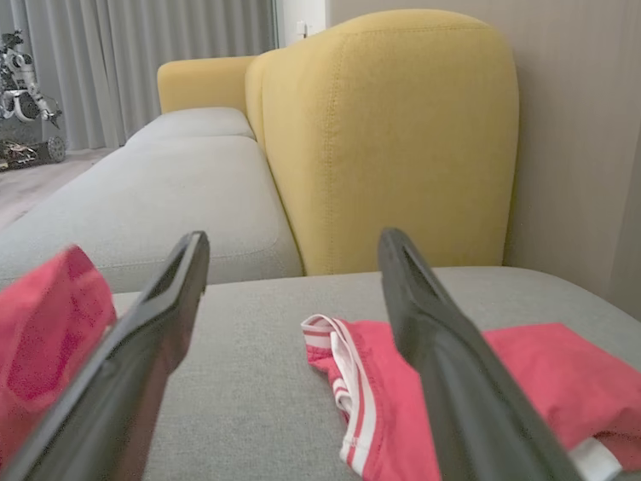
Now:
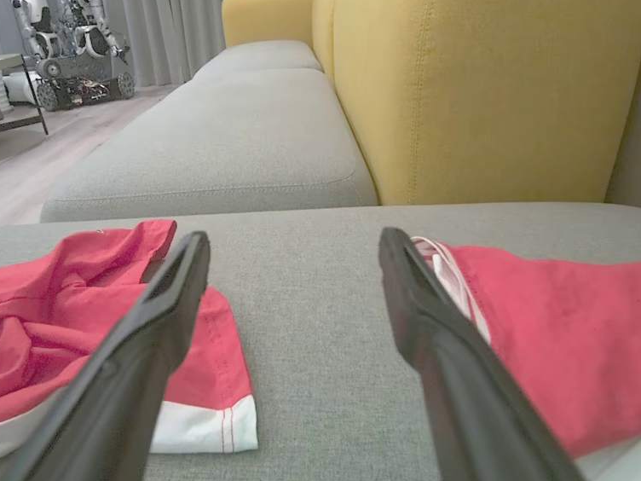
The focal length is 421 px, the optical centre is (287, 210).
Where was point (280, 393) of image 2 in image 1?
out of view
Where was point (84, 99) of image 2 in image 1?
[10, 163]
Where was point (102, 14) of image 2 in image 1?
[34, 79]
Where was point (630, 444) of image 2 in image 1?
out of view
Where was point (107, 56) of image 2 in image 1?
[37, 120]
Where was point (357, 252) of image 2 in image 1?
[267, 330]
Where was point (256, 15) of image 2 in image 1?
[192, 84]
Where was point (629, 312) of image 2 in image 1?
hidden
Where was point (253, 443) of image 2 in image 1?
out of view
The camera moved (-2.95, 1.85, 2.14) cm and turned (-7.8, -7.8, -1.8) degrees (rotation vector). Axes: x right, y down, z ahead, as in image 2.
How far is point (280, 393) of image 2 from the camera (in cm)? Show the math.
Match in image 1: out of view, so can't triangulate
Estimated depth ≈ 24.6 cm
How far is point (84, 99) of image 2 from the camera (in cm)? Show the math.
Match in image 1: (10, 163)
Lens distortion: small
With the camera's turn undone = (10, 163) rotated by (7.8, 7.8, 1.8) degrees = (83, 102)
Disparity in y = 102 - 99 = 3 px, too small to triangulate
Estimated depth ≈ 316.3 cm
